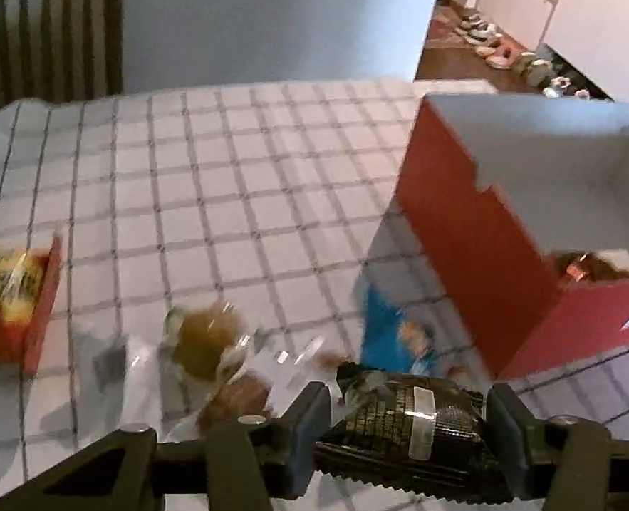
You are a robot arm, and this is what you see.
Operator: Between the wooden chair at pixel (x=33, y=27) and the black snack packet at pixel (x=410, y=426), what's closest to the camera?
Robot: the black snack packet
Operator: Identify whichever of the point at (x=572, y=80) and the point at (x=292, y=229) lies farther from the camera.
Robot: the point at (x=572, y=80)
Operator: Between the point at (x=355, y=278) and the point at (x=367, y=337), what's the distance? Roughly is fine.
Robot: around 7 centimeters
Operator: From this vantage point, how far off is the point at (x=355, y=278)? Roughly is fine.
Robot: around 41 centimeters
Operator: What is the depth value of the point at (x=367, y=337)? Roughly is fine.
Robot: around 35 centimeters
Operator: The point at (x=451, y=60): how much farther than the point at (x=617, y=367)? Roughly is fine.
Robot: around 208 centimeters
